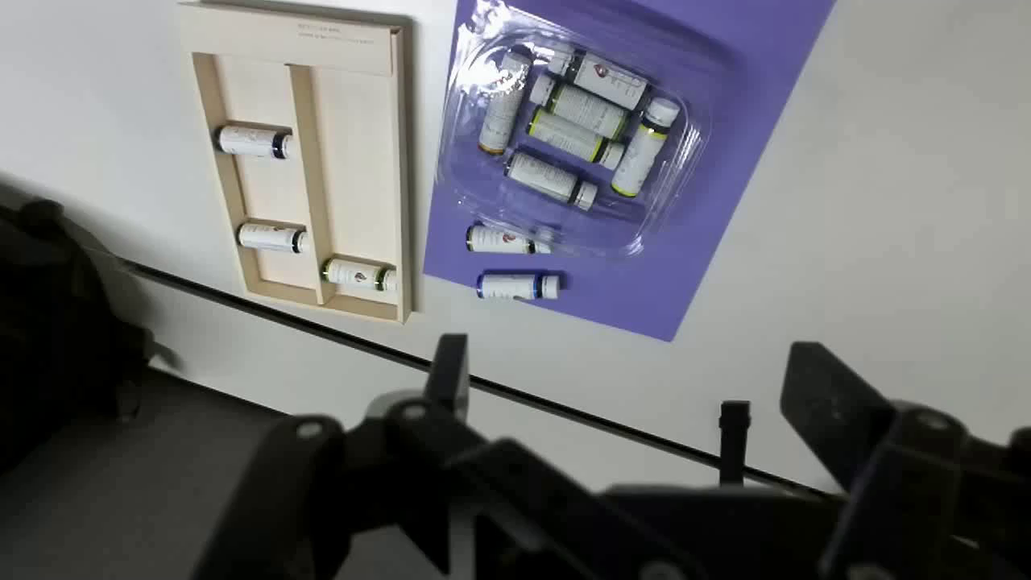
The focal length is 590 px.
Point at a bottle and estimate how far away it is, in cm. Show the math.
Position in the image: (660, 113)
Opposite edges: (622, 194), (668, 99)
Size in pixels = sqrt((668 - 622)^2 + (194 - 99)^2) = 106 px
True size: about 8.1 cm
Distance = focal length * true size / size in pixels = 590 * 8.1 / 106 = 45.1 cm
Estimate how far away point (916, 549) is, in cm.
7.4
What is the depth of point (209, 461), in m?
0.733
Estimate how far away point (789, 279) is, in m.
0.526
